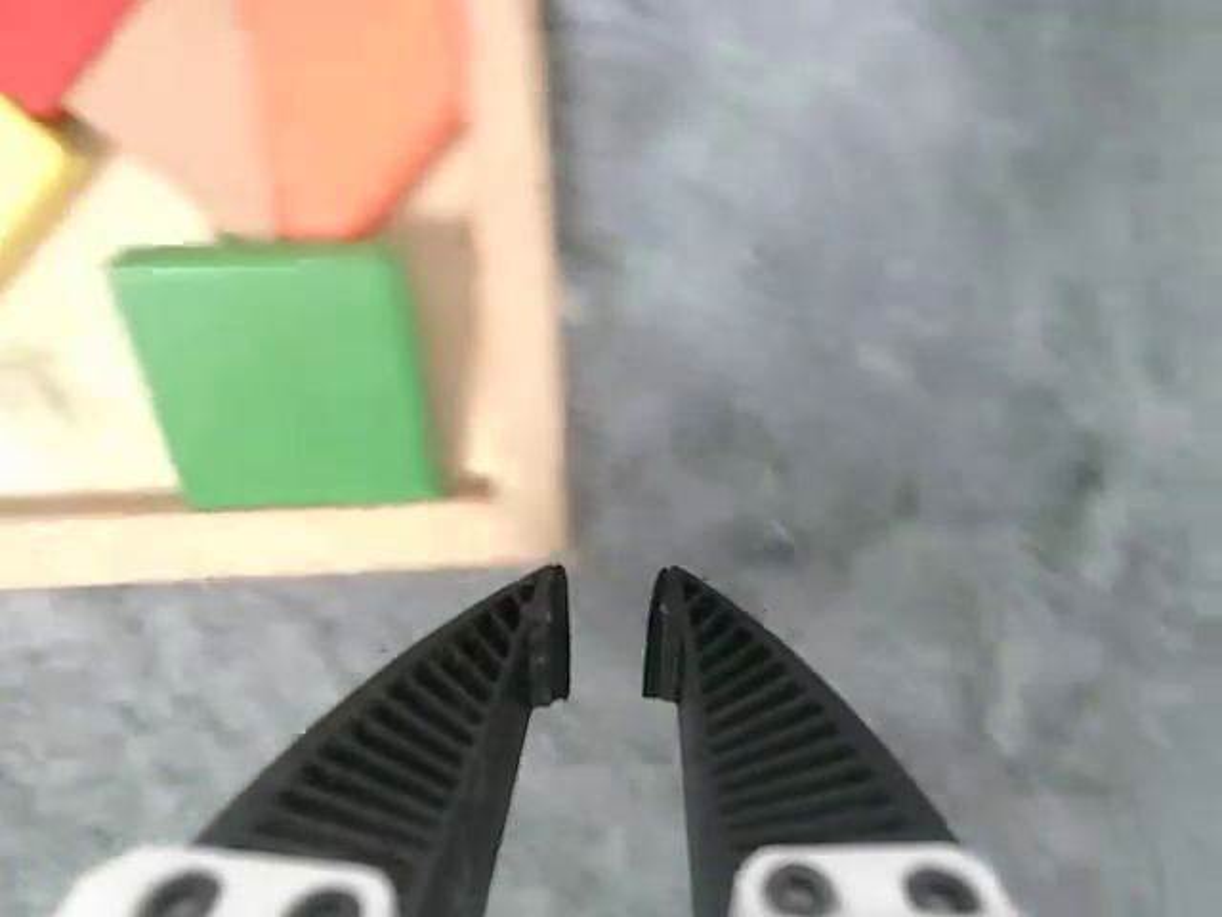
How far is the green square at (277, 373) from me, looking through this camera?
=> 11.9cm
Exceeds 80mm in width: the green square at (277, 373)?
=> No
